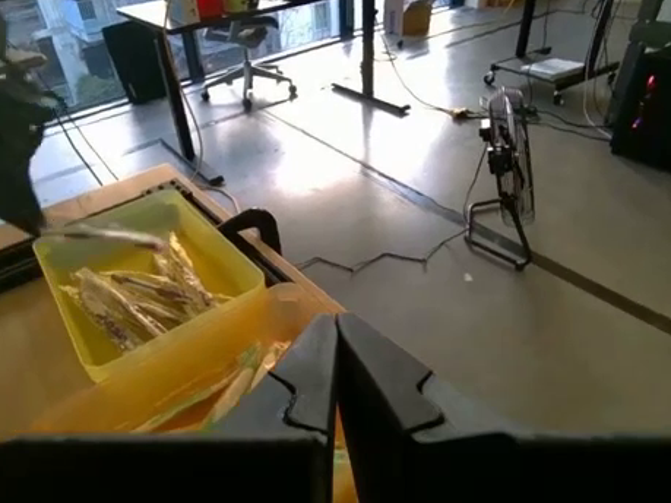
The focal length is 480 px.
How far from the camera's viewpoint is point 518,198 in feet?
5.61

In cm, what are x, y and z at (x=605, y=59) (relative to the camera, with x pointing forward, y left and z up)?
(328.3, -179.7, 128.5)

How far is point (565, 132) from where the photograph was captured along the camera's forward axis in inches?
109.94

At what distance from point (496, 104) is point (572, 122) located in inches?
54.38

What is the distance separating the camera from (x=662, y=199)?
7.223 ft

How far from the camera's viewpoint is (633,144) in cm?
252.4

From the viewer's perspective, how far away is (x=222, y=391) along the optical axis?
0.43 metres

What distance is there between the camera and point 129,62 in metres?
3.21

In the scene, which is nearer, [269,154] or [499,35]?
[269,154]

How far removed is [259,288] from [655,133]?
8.675 ft

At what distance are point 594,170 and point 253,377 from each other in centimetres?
246.8

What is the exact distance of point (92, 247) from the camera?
570mm

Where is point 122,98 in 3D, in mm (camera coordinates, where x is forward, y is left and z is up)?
(3499, 1647, 1178)

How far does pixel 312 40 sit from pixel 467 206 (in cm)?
280.8

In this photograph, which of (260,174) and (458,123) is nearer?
(260,174)

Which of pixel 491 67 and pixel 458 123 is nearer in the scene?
pixel 458 123

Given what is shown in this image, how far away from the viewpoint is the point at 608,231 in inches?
79.36

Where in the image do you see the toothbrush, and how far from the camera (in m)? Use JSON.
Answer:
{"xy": [113, 234], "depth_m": 0.586}
